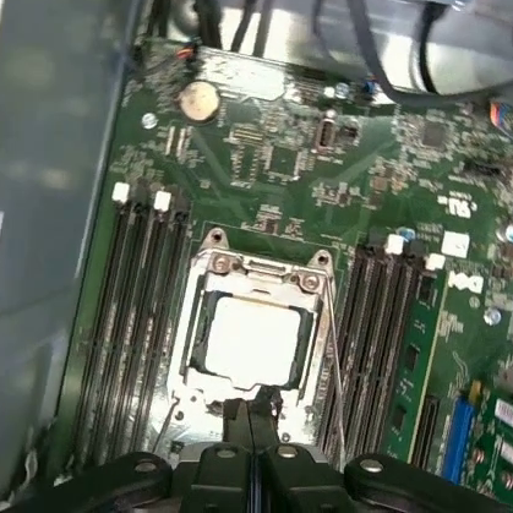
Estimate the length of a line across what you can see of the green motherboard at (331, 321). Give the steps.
Physical size ≈ 19.7 cm
Endpoints: (331, 456), (333, 77)
Apparent size = √((333 - 331)² + (456 - 77)²) = 379 px
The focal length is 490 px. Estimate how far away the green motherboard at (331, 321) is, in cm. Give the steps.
Distance from the camera = focal length × physical size / apparent size = 490 × 19.7 / 379 = 25.5 cm
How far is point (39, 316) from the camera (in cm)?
20.4
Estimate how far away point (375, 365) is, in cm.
24.8
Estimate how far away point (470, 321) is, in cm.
25.2
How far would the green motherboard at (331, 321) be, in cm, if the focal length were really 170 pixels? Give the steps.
Distance from the camera = focal length × physical size / apparent size = 170 × 19.7 / 379 = 8.8 cm
